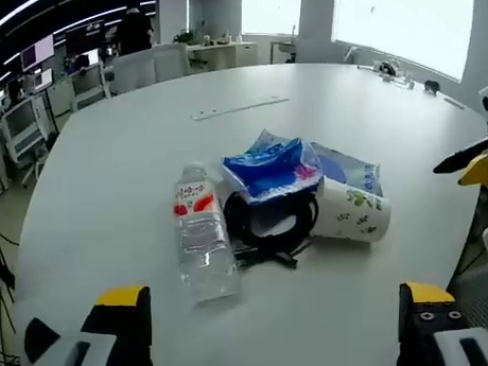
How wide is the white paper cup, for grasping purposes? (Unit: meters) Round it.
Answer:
0.05
